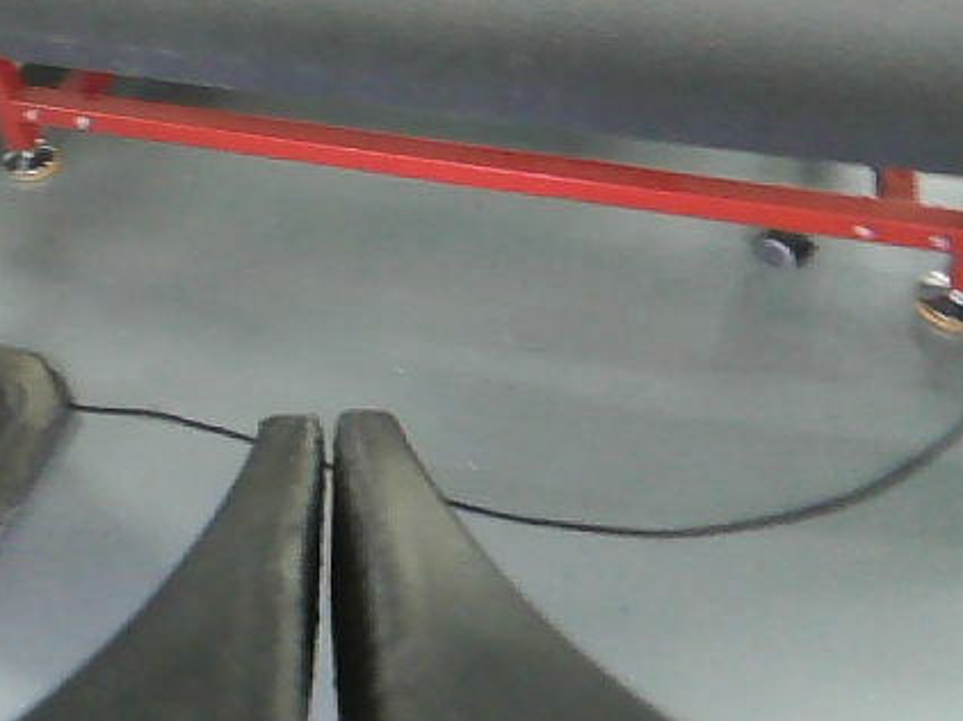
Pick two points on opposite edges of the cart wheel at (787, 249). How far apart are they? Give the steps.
Actual span ≈ 7.8 cm
Edges: (754, 249), (815, 249)
Span in pixels = 815 - 754 = 61 px
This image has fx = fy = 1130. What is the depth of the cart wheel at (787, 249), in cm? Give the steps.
Depth = focal length × actual span / span in pixels = 1130 × 7.8 / 61 = 144.5 cm
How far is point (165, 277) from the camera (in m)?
1.58
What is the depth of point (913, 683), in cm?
110.5
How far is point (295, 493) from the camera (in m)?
0.10
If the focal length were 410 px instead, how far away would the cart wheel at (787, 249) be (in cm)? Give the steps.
Depth = focal length × actual span / span in pixels = 410 × 7.8 / 61 = 52.4 cm
